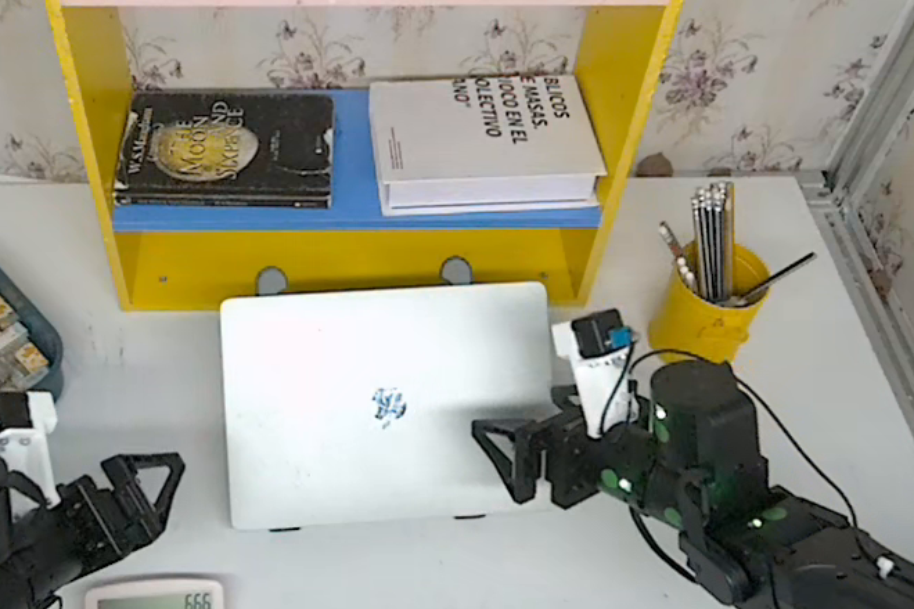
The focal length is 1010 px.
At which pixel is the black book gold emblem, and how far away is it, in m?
(179, 148), 1.042 m
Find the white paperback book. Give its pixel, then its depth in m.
(435, 146), 1.011 m
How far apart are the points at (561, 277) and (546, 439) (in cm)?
38.9
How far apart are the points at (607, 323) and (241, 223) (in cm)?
39.9
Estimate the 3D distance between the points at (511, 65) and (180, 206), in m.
0.430
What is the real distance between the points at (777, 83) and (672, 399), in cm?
66.1
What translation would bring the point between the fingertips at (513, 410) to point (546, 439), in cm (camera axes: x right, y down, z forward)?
0.8, 0.9, -9.4
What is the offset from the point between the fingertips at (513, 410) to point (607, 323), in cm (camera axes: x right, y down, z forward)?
5.2, -8.0, -10.6
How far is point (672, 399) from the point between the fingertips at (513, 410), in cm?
20.4
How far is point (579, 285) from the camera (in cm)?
109.6
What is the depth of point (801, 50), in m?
1.150
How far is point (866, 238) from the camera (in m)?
1.242
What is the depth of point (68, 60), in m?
0.845
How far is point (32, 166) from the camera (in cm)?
125.1
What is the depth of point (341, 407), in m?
0.922
